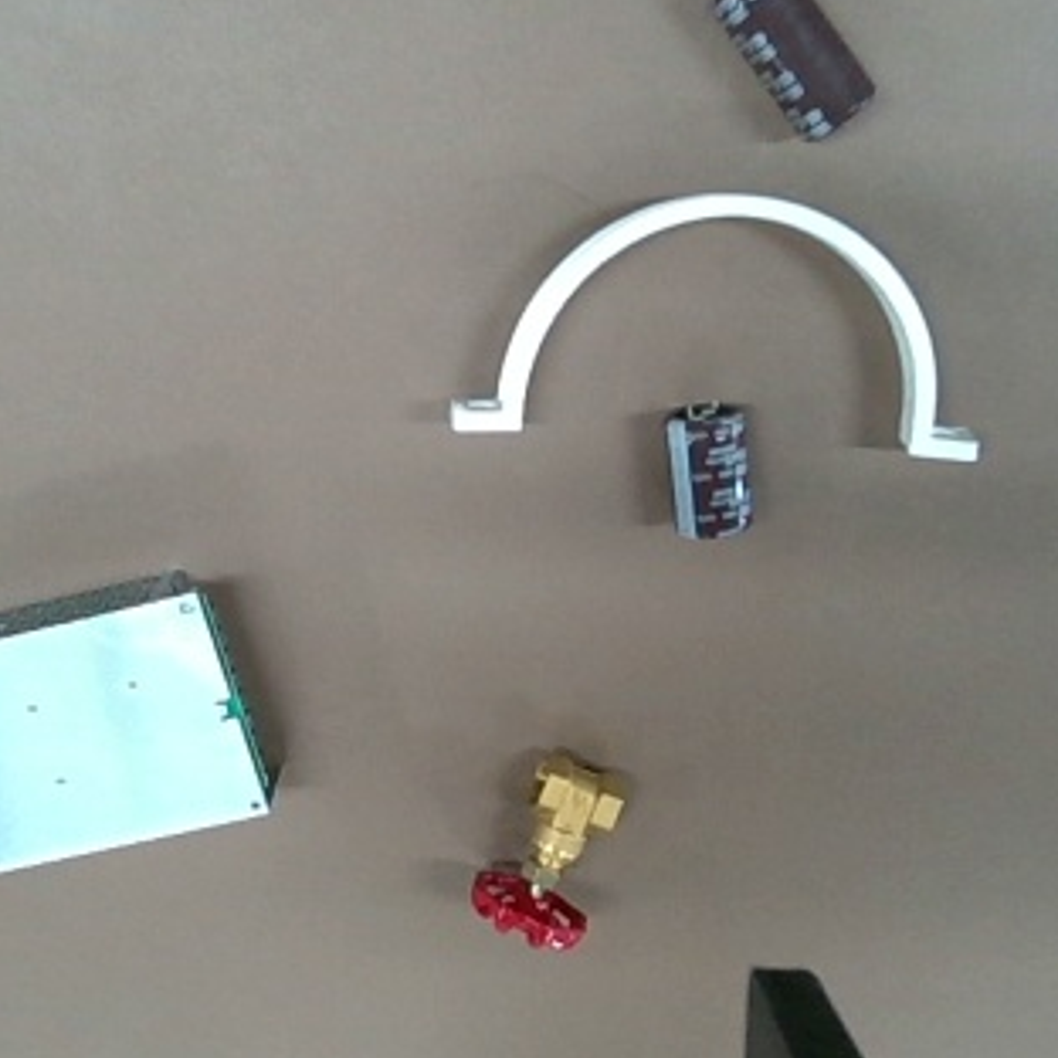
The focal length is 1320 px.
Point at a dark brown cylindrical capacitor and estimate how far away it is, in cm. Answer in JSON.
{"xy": [774, 18], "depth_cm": 44.8}
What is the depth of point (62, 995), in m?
0.602
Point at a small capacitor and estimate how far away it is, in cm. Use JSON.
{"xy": [707, 435], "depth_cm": 49.2}
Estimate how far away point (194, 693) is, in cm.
51.6
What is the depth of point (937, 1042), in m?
0.606
